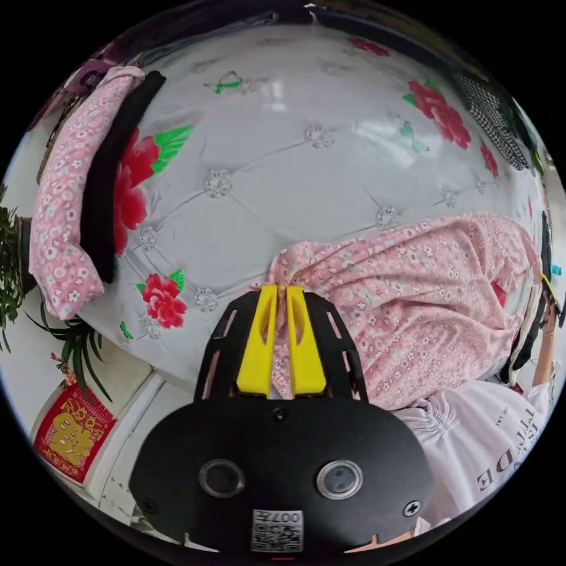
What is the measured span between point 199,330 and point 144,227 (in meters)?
0.15

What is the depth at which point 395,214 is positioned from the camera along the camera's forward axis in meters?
0.15

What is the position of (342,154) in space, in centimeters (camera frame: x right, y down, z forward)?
(6.1, -14.0, 13.4)

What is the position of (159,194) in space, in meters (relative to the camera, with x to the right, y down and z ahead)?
(-0.151, -0.111, 0.146)

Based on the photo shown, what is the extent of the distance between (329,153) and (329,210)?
63 millimetres

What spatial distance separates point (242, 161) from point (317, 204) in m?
0.09

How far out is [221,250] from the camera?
0.553 feet

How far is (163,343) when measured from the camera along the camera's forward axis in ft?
0.68

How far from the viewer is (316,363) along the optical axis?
70 millimetres

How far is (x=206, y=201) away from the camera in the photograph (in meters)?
0.15

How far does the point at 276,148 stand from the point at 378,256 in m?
0.16

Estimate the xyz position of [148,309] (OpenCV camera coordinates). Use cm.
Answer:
(-20.1, 3.3, 19.2)

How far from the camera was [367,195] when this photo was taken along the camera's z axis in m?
0.15

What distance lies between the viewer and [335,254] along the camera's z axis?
16.1 centimetres

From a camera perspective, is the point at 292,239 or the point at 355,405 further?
the point at 292,239

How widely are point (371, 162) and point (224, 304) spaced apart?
0.23m

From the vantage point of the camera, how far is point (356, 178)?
143 millimetres

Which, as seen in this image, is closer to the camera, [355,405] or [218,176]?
[355,405]

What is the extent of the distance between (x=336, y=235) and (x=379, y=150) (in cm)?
11.8

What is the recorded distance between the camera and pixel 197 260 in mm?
172

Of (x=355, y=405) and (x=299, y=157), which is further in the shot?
(x=299, y=157)
